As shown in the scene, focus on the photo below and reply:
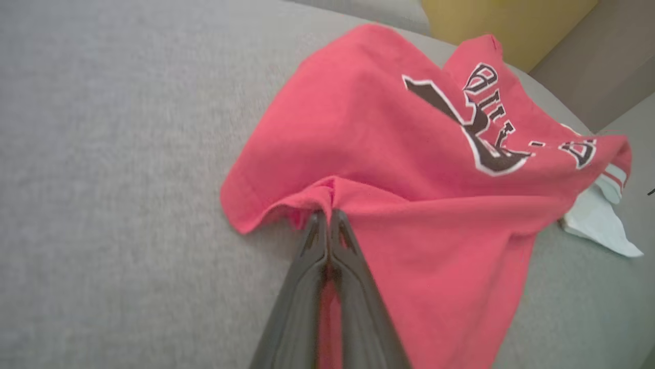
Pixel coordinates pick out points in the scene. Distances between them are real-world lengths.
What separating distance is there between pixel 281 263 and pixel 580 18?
944 millimetres

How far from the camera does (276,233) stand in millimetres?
120

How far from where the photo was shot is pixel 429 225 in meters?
0.13

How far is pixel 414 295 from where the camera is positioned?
114 mm

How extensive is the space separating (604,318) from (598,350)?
1.20 inches

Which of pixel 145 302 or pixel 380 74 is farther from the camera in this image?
pixel 380 74

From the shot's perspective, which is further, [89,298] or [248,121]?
[248,121]

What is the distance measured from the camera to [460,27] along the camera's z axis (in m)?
0.59

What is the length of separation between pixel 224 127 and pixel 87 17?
133mm

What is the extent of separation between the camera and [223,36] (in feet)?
0.62

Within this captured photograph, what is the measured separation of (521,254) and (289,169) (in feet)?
0.51

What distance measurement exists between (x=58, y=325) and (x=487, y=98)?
307 millimetres

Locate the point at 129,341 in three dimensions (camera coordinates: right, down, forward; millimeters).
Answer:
(-70, 51, 85)

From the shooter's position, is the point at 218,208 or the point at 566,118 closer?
the point at 218,208

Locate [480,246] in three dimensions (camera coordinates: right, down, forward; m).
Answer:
(0.084, 0.028, 0.136)

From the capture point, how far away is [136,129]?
12.3 centimetres

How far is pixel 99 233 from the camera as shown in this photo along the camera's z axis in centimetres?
9.6

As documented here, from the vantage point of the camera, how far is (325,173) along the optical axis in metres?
0.12

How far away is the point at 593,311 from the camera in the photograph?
0.18 m

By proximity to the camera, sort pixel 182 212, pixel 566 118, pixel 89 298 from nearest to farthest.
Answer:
pixel 89 298, pixel 182 212, pixel 566 118

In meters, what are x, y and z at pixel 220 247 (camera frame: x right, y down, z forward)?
(-0.047, 0.022, 0.109)

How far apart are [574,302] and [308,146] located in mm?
229

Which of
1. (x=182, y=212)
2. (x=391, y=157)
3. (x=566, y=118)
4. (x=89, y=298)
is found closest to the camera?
(x=89, y=298)
